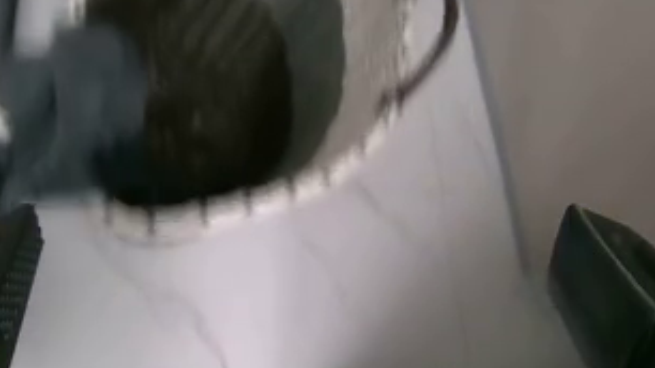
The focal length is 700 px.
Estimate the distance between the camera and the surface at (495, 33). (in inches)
53.0
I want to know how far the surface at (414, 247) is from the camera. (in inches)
47.6
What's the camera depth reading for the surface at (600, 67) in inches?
46.8
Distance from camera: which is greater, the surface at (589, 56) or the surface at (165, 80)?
surface at (589, 56)
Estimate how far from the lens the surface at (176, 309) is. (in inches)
38.6
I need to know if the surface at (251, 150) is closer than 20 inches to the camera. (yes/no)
No.
